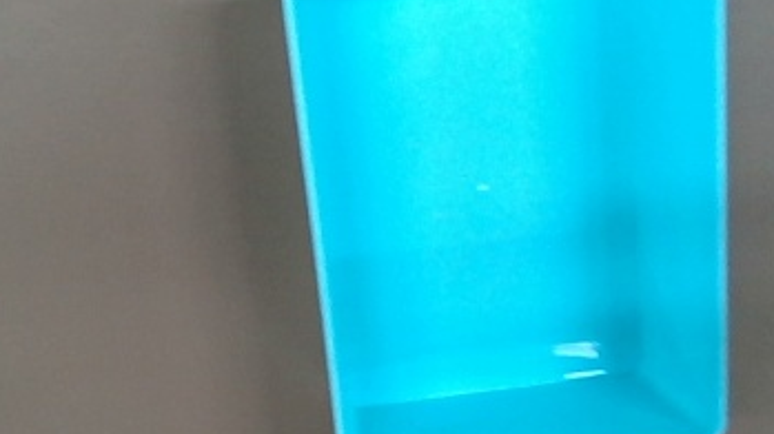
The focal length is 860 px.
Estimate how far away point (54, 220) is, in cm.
59.5
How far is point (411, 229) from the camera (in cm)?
59.9
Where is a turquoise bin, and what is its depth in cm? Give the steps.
Pixel: (511, 91)
Edges: (312, 223), (724, 173)
Size in the image = sqrt((724 - 312)^2 + (223 - 173)^2) = 415 px
Real size: about 25.8 cm
Distance = focal length * real size / size in the image = 860 * 25.8 / 415 = 53.5 cm
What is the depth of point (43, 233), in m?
0.60
